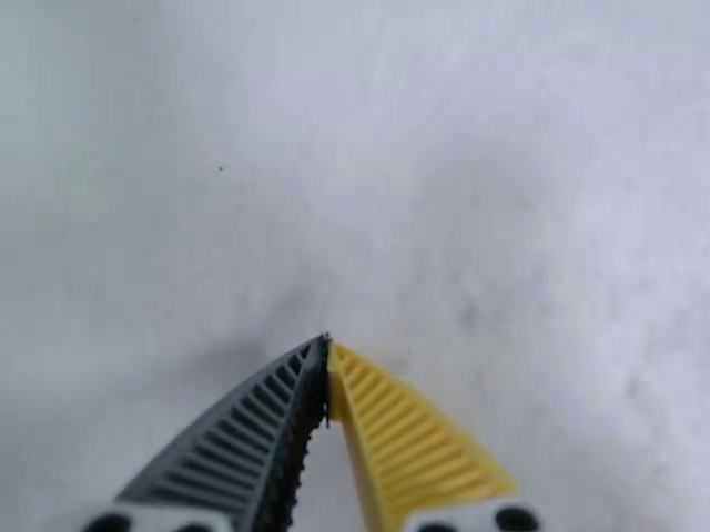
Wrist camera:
Does the spot at [405, 178] fall at a range of less than 100 mm from the camera? no
how far away is the spot at [346, 457] from the spot at [503, 233]
Answer in mm. A rough figure will do. Roughly 74 mm.
Estimate the real-world distance between the spot at [142, 338] and the spot at [405, 178]. Answer in mm. A rough figure will do. They're about 82 mm apart.
